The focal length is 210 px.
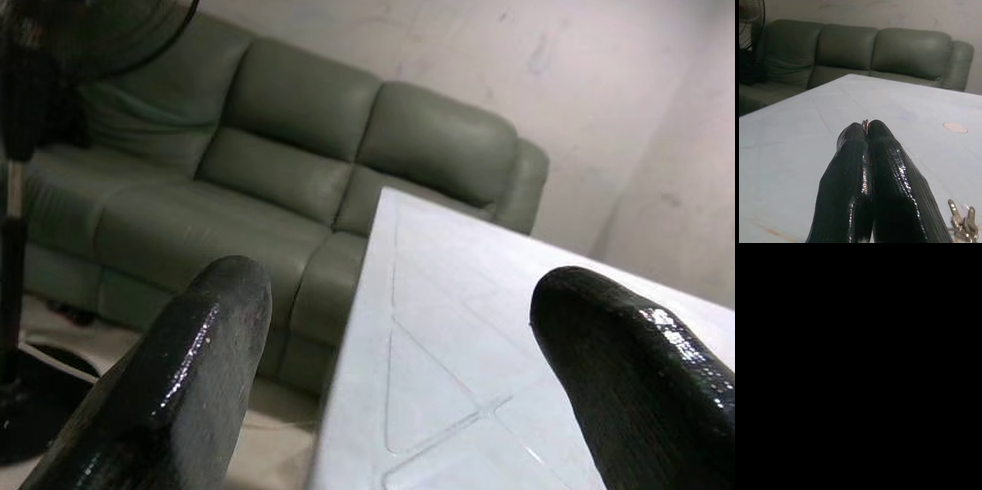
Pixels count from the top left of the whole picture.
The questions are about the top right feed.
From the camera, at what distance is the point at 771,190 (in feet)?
0.74

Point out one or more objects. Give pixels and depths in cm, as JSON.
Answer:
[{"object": "tabletop", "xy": [786, 152], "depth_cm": 29.3}]

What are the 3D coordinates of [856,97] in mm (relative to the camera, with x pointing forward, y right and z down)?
(571, -12, -66)

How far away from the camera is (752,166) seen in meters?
0.25

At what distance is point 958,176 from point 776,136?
280 millimetres

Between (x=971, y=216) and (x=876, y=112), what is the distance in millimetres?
295

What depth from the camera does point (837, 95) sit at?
1.872ft

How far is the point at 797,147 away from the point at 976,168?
0.27 m

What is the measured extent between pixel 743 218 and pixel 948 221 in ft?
0.67

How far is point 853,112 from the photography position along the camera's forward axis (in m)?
0.47

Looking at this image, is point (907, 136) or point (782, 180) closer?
point (782, 180)

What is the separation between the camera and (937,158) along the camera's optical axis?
334 mm

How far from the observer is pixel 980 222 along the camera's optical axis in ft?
0.75

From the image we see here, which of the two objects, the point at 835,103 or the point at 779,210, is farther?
the point at 835,103

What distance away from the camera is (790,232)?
0.18 metres

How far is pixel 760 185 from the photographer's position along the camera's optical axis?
229 millimetres

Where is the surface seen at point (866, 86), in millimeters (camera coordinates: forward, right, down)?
(729, 20, -125)

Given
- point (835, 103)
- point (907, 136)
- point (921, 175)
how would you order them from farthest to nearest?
1. point (835, 103)
2. point (907, 136)
3. point (921, 175)
